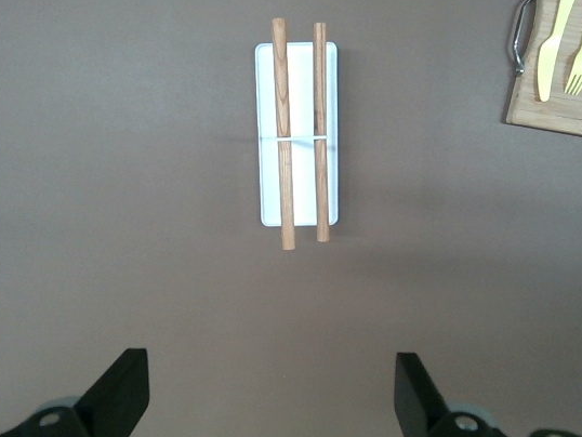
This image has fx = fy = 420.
Query: What is the depth separation between the spot at pixel x=407, y=75 and the spot at pixel x=532, y=394, the farther of the two, in inches? Tell me briefly.
Result: It's 3.4 in deeper.
Query: how far apart the spot at pixel x=442, y=44 and the spot at pixel x=10, y=182
Give it in inches. Tell me briefly.
Result: ~24.2 in
Query: is the camera less than 50 in away from the spot at pixel x=10, y=182
True or false?
Result: True.
Query: At what distance from the camera does the spot at pixel x=552, y=94 appear, in inches? Tell me briefly.
Result: 21.1 in, roughly.
Query: How far back from the lens is the spot at pixel x=442, y=44, in inches? Tell me briefly.
Result: About 21.3 in.
Query: how far is it the spot at pixel x=552, y=94 to the spot at pixel x=530, y=346
Give it in inches. Tell me briefly.
Result: 14.4 in or so.
